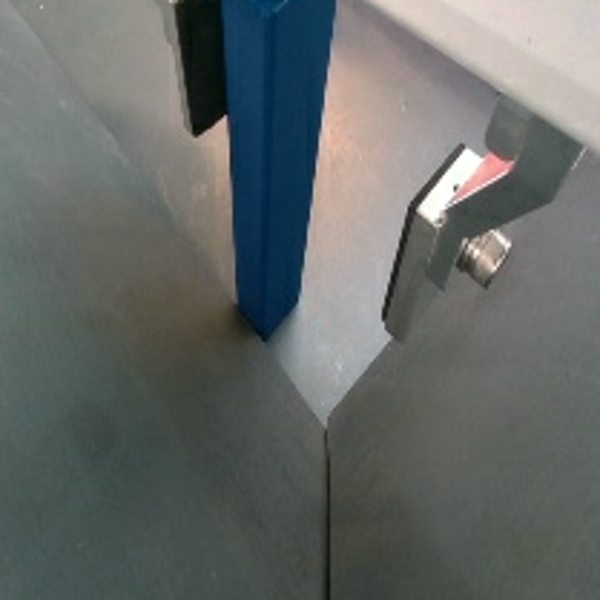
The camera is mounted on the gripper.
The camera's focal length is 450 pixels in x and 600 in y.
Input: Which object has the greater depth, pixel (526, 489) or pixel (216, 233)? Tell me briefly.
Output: Pixel (216, 233).
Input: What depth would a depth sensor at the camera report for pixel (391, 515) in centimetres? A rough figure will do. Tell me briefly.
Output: Depth: 16 cm.
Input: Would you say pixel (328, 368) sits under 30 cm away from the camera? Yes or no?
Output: Yes.
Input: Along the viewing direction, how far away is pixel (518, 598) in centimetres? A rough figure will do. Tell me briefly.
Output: Roughly 12 cm from the viewpoint.
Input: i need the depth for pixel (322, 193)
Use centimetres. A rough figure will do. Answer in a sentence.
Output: It's about 29 cm away.
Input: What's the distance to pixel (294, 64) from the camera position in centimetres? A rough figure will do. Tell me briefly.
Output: Roughly 14 cm.
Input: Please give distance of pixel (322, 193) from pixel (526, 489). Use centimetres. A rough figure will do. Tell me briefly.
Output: Close to 19 cm.
